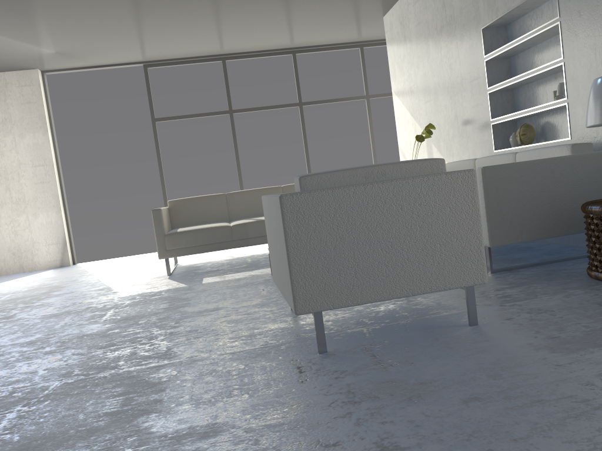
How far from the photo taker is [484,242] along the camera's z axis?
9.41ft

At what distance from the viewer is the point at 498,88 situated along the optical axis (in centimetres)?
402

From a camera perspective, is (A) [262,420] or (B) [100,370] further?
(B) [100,370]

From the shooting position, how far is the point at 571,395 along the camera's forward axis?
132 centimetres

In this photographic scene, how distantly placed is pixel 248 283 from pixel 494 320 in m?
1.92

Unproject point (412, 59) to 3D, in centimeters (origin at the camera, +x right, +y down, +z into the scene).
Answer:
(119, -177, 556)

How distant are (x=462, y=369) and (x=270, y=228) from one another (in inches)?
43.1

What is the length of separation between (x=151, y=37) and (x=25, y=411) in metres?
5.04

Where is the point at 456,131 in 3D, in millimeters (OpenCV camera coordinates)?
(1435, -865, 4811)

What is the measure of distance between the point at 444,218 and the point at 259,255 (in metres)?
3.33

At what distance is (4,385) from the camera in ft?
6.63

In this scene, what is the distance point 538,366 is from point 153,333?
5.74ft

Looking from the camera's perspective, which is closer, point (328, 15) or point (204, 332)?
point (204, 332)

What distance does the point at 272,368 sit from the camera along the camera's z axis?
1.81 meters

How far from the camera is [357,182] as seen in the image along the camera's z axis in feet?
6.36

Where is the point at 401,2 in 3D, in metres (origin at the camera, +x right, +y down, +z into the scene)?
(1.09, -2.42, 5.64)

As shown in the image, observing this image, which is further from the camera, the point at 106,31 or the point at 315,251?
the point at 106,31

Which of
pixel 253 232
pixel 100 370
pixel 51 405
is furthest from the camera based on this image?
pixel 253 232

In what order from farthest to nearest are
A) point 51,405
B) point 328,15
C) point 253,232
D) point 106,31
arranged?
1. point 328,15
2. point 106,31
3. point 253,232
4. point 51,405

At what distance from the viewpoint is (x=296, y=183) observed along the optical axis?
1.99m

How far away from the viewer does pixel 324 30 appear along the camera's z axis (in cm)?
649

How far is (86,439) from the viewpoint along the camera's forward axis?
4.71 feet

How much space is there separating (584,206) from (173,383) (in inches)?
78.6
